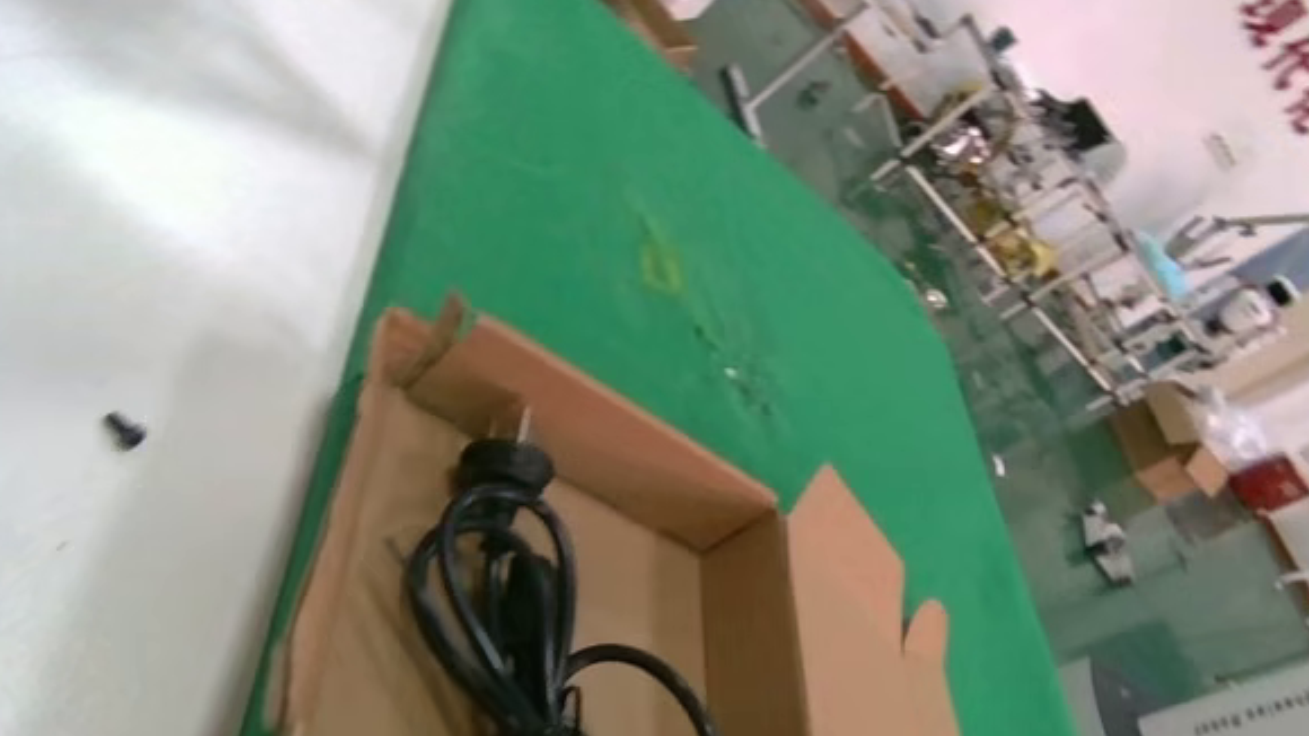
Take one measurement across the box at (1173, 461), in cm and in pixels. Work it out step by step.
Real span ≈ 62.0 cm
Opposite edges: (1140, 401), (1192, 494)
Apparent span = √((1192 − 1140)² + (494 − 401)²) = 107 px
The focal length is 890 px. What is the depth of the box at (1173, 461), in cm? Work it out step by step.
Depth = focal length × real span ÷ apparent span = 890 × 62.0 ÷ 107 = 515.7 cm
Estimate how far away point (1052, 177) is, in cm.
487.2
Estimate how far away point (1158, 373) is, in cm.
555.3
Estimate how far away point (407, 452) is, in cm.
34.1
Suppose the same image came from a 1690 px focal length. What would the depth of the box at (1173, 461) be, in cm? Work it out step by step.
Depth = focal length × real span ÷ apparent span = 1690 × 62.0 ÷ 107 = 979.3 cm
